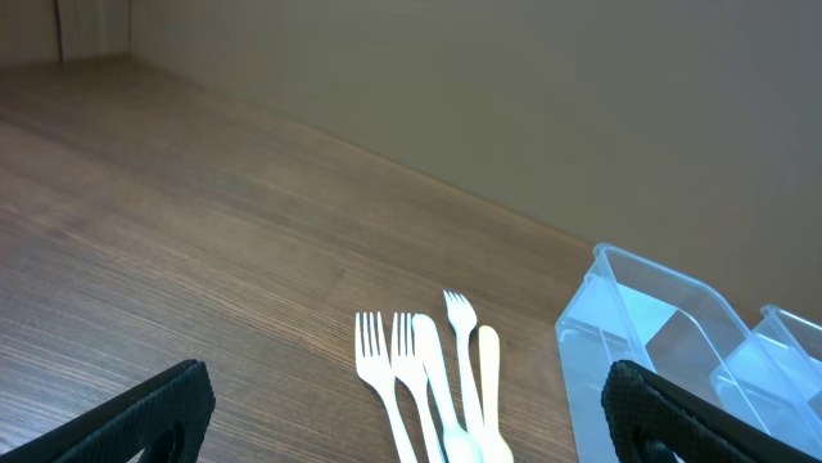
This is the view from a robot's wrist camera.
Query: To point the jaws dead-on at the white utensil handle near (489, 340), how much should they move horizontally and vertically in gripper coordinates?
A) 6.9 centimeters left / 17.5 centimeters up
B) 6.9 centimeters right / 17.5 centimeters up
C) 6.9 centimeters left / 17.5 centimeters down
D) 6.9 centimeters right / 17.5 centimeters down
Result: D
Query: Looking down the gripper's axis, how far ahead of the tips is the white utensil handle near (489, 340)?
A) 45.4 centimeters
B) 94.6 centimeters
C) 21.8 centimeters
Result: C
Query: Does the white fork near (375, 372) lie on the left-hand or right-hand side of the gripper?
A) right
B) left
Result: B
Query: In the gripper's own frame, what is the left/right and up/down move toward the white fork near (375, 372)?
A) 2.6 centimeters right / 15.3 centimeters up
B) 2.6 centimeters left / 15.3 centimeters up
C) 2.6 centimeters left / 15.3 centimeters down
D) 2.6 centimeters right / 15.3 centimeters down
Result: C
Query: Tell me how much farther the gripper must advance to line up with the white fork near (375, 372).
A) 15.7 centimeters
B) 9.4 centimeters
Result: A
